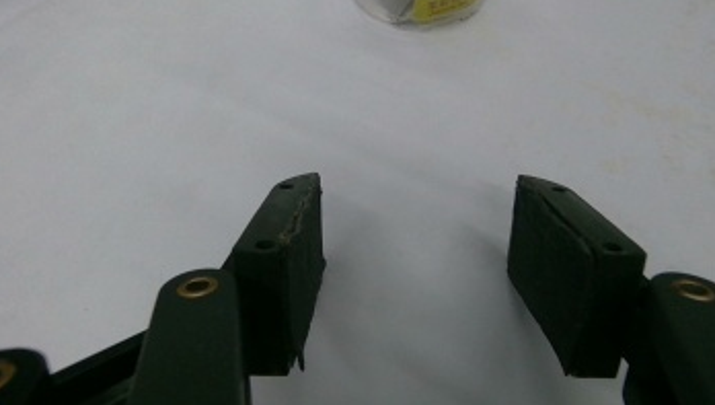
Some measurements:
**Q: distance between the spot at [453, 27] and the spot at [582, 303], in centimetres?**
Looks like 11.5 cm.

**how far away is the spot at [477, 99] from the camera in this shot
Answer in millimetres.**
I'd estimate 136 mm.

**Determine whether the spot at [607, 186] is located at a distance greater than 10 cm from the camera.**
Yes

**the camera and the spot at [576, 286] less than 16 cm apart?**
Yes

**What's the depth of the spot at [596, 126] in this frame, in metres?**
It's roughly 0.128 m from the lens.

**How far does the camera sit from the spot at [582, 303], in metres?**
That's 0.067 m.

